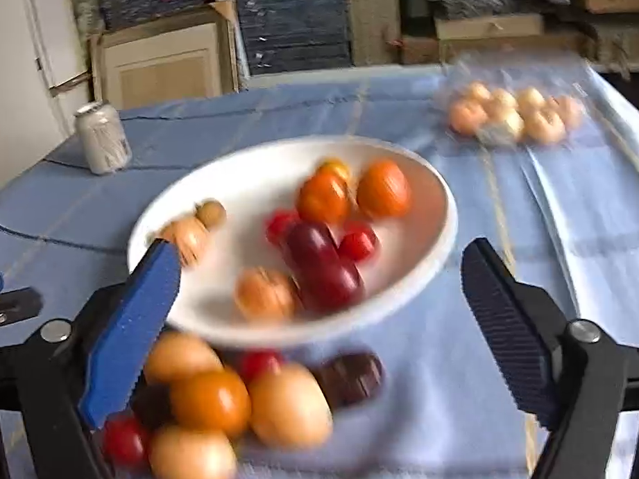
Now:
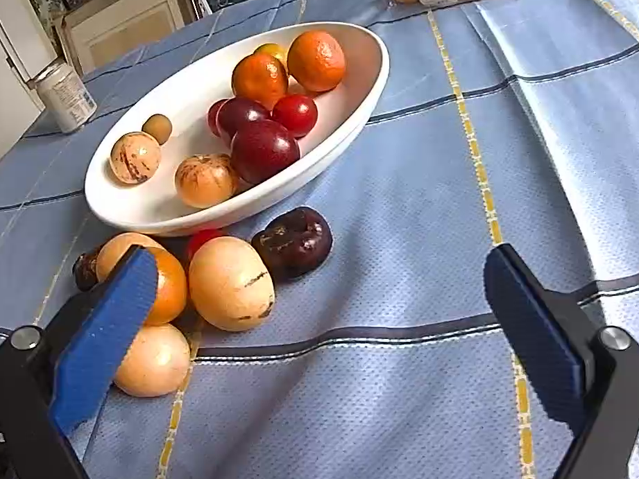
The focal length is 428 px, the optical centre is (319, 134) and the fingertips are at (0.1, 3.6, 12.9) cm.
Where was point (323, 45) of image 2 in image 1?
[392, 179]
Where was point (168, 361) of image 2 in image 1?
[216, 468]
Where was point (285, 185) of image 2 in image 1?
[346, 322]
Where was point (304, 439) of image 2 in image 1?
out of view
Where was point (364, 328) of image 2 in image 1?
[405, 463]
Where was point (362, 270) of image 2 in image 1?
[409, 414]
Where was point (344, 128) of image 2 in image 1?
[408, 278]
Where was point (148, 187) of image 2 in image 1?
[195, 276]
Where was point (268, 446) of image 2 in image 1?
out of view
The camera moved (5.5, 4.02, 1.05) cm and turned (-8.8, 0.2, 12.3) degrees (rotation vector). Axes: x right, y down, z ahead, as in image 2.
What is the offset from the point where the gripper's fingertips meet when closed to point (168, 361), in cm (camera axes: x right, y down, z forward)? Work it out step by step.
In image 1: (216, 468)
Lens distortion: too large to triangulate
Estimated depth ≈ 17.1 cm
Right of the camera ≈ -7.1 cm
Down from the camera ≈ 10.7 cm
From the fingertips = (right, down, depth) − fingertips = (-7.1, 10.7, 17.1) − (0.1, 3.6, 12.9) = (-7.2, 7.1, 4.2) cm
Between the fingers? no
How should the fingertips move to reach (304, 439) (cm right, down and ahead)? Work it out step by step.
In image 1: out of view, so can't triangulate
Estimated depth ≈ 13.8 cm
Right of the camera ≈ -0.6 cm
Down from the camera ≈ 12.2 cm
From the fingertips = (right, down, depth) − fingertips = (-0.6, 12.2, 13.8) − (0.1, 3.6, 12.9) = (-0.7, 8.6, 0.9) cm
Between the fingers? no
